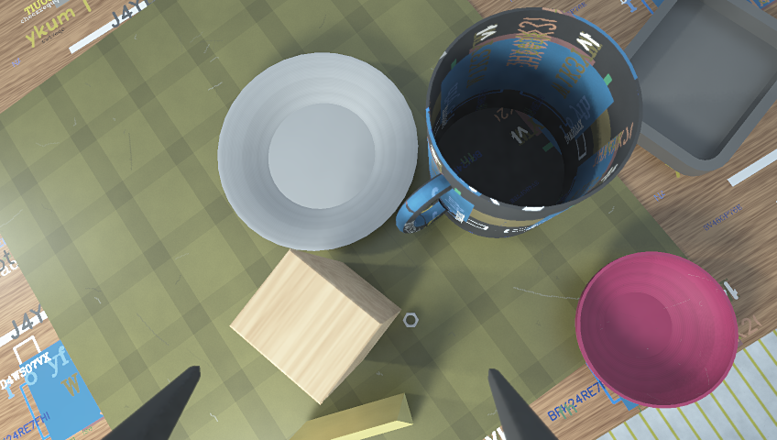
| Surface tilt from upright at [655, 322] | 90 deg |
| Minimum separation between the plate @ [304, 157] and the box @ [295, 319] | 0.3in |
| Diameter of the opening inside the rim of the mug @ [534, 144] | 3.7in |
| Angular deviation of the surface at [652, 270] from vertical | 51 deg |
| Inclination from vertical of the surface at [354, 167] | 90 deg |
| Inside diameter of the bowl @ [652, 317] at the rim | 3.5in |
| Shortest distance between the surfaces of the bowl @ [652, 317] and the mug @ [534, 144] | 1.8in |
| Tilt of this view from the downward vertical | 9 deg |
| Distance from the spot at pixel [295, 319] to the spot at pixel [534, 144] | 8.4in |
